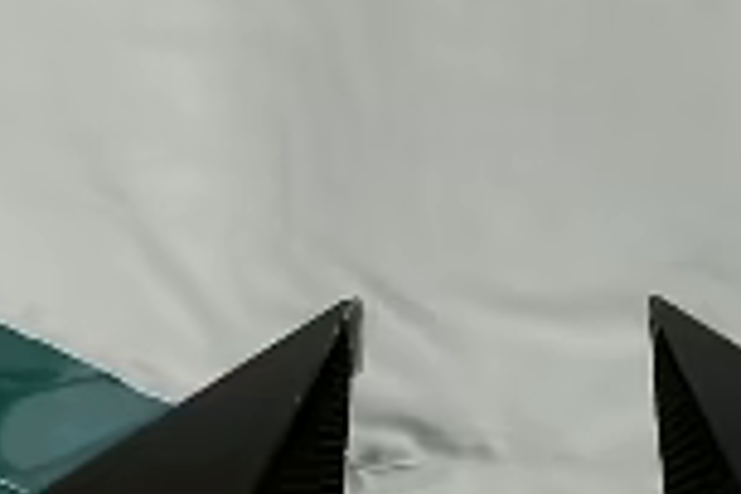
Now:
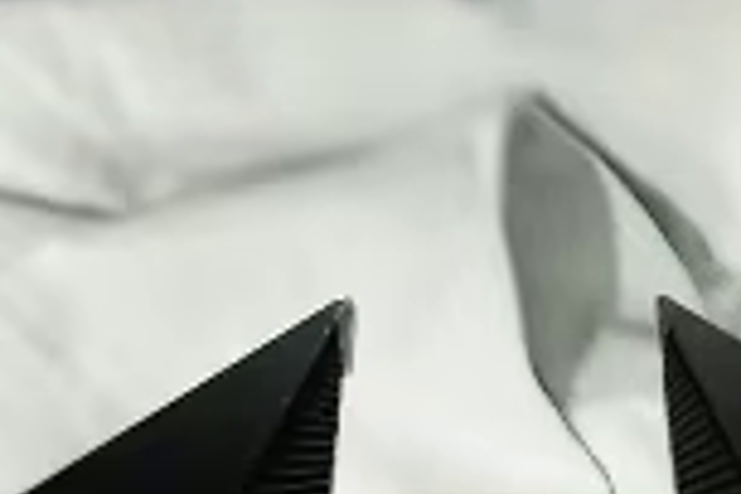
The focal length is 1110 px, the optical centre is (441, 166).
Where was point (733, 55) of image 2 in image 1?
out of view
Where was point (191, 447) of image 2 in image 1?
on the gripper
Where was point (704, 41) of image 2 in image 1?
out of view
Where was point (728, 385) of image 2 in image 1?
on the gripper
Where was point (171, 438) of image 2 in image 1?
on the gripper
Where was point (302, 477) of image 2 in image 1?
on the gripper
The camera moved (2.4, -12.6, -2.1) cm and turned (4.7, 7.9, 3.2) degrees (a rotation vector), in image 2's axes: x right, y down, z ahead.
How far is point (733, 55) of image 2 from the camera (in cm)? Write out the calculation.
Same point in image 1: out of view, so can't triangulate
Depth by eye ≈ 27.4 cm
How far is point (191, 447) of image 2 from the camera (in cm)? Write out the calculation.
Same point in image 1: it moves with the camera, so can't triangulate
Depth by eye ≈ 11.5 cm
